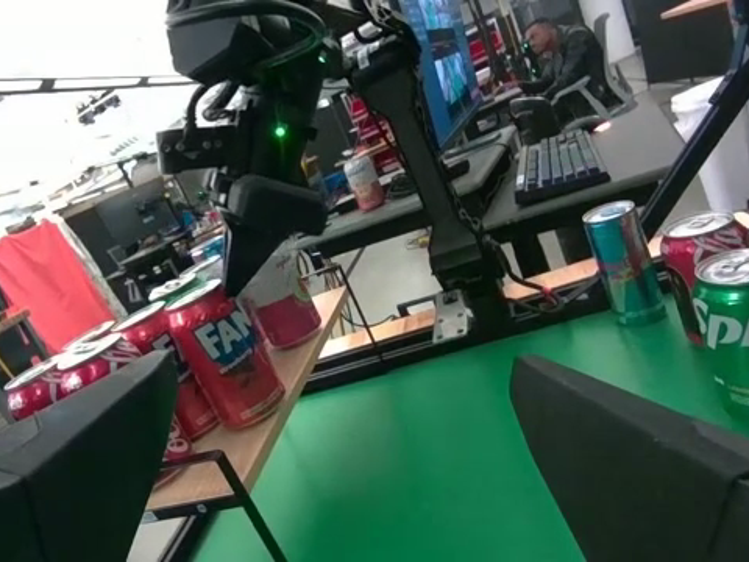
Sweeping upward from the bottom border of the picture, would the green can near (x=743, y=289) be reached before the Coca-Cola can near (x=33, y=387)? no
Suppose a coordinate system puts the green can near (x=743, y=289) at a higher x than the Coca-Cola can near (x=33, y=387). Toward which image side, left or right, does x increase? right
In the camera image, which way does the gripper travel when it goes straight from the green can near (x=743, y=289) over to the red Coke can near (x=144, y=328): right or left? left
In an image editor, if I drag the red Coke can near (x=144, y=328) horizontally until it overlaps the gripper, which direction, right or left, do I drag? right
